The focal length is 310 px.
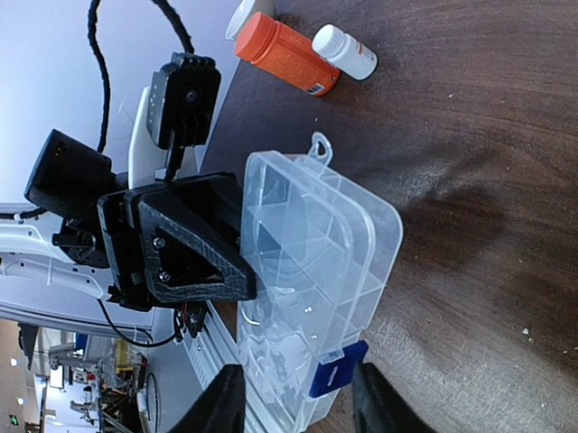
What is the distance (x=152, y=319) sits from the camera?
2.369 feet

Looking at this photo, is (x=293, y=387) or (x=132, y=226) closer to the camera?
(x=293, y=387)

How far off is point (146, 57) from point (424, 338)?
2.286ft

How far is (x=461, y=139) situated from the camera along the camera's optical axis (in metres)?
0.18

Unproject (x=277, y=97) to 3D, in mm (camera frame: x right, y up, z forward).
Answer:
(-22, 165, 413)

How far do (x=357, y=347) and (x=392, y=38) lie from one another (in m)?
0.28

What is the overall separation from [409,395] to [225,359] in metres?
0.28

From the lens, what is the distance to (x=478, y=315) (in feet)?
0.49

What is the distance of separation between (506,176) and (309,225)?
0.14 meters

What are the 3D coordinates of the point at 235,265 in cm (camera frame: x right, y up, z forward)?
(-2.5, -2.2, 13.1)

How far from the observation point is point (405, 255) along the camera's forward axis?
0.669 feet

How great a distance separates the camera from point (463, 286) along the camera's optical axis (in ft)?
0.54

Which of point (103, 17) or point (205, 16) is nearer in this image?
point (103, 17)

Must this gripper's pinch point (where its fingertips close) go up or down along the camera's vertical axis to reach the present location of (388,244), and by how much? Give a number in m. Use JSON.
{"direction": "up", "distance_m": 0.046}

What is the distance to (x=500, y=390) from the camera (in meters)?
0.12

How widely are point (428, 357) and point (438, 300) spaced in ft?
0.12

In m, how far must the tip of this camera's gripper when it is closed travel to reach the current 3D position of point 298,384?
0.02

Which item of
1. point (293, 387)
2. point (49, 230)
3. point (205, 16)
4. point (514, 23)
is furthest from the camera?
point (205, 16)

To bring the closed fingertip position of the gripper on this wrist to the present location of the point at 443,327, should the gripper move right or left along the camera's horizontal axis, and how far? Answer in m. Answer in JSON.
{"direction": "right", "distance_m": 0.092}

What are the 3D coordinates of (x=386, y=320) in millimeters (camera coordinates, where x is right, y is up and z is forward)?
(66, -75, 202)

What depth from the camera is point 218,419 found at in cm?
6.6

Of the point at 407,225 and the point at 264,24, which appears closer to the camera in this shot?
the point at 407,225

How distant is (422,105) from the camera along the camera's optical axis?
0.705 feet

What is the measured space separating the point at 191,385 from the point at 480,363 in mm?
462

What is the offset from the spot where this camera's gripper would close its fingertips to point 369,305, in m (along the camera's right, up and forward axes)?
(0.023, 0.025, 0.003)

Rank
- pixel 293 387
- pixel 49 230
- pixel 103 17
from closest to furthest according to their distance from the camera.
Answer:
pixel 293 387, pixel 49 230, pixel 103 17

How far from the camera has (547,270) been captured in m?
0.12
